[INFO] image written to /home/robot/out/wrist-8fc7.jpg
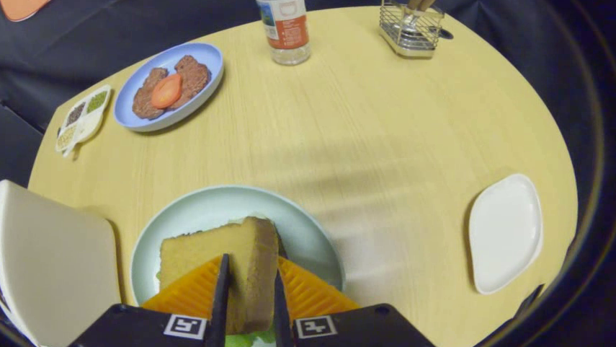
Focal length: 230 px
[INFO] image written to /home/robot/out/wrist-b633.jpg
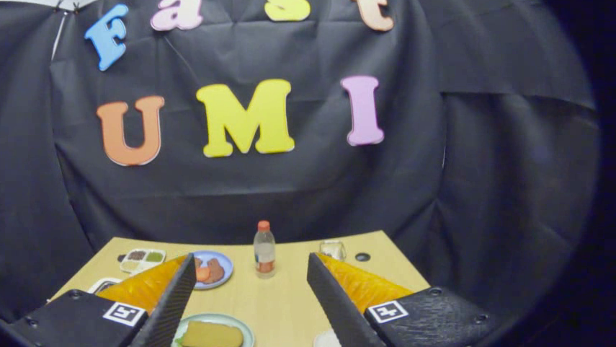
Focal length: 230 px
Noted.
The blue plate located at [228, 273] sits 24.7 in from the camera.
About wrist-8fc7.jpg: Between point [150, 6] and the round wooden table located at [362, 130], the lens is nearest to the round wooden table located at [362, 130].
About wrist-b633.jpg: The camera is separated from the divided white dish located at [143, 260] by 23.7 in.
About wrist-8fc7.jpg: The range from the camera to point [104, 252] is 6.3 in.
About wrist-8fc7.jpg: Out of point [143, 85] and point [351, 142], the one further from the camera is point [143, 85].
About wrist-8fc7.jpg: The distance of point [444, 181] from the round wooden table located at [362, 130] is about 4.7 in.
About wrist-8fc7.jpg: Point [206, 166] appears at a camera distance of 9.7 in.
